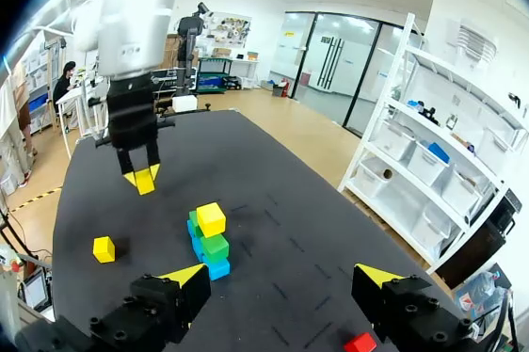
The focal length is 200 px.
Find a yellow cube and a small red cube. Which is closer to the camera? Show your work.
Yellow cube: pixel (210, 216), depth ≈ 24.0 cm
Small red cube: pixel (362, 344), depth ≈ 20.6 cm
Comparison: 20.6 < 24.0
Closer: small red cube
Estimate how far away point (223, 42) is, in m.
2.96
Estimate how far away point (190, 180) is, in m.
0.41
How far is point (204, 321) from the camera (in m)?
0.21
